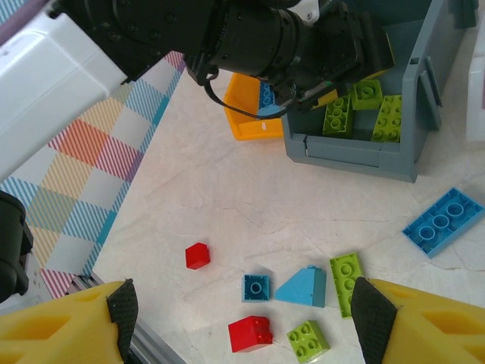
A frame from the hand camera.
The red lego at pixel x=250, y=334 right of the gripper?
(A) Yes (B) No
A
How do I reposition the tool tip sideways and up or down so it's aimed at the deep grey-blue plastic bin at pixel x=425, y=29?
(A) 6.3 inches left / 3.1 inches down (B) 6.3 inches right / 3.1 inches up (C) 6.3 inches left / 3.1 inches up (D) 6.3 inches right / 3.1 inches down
B
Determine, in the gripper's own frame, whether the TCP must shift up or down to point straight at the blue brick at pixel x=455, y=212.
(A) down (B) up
A
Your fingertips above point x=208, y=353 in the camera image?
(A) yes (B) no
A
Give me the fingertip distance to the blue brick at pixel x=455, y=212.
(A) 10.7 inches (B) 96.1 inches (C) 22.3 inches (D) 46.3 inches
A
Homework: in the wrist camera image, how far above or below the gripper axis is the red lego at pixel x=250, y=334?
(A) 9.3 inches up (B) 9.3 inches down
B
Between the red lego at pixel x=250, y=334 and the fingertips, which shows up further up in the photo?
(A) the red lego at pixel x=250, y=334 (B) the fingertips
B
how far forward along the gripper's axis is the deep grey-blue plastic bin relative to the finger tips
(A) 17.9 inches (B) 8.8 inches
B
